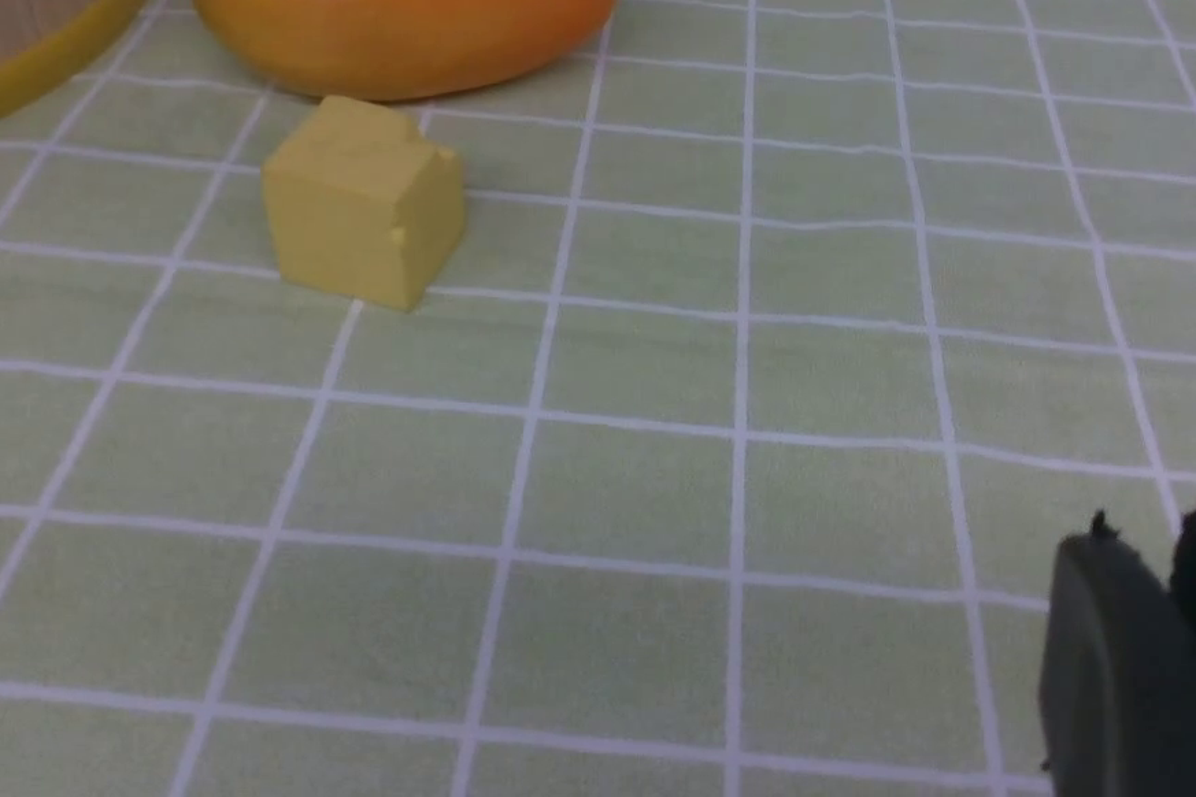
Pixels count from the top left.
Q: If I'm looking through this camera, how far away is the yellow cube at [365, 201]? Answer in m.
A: Roughly 0.290m.
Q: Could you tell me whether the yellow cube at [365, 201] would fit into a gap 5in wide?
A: Yes
